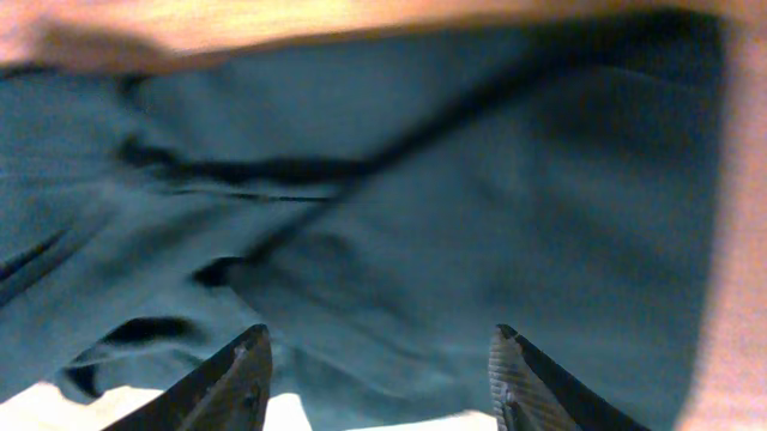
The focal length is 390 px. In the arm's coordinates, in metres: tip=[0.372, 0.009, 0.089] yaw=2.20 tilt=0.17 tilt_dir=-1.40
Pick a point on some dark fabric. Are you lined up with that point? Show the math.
Dark fabric: at (355, 214)
Spot straight below the gripper: (412, 220)
Gap right in the image ≈ -0.026 m
Gap up in the image ≈ 0.002 m
Image right, in the arm's axes = (cos(yaw), sin(yaw)) = (cos(2.20), sin(2.20)) = (-0.589, 0.808)
Image up, in the arm's axes = (-sin(yaw), cos(yaw)) = (-0.808, -0.589)
Move = gap right × image right + gap up × image up = -0.026 × (-0.589, 0.808) + 0.002 × (-0.808, -0.589) = (0.014, -0.022) m
New position = tip + move = (0.372, 0.009) + (0.014, -0.022) = (0.386, -0.013) m
Distance to move = √(0.014² + (-0.022)²) = 0.026 m
Lined up (within 0.02 m)? 0.026 ≥ 0.02, so no
